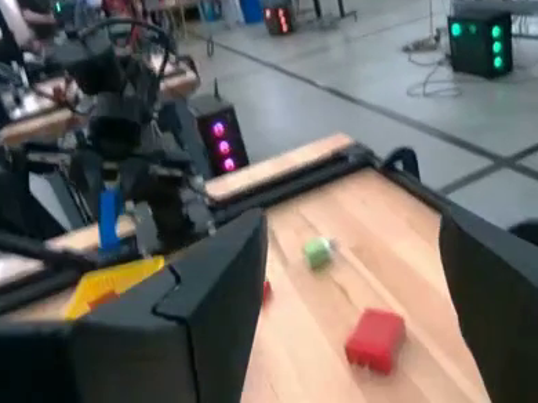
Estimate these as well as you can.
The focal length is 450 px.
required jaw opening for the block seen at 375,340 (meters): 0.047
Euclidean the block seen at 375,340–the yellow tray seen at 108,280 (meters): 0.375
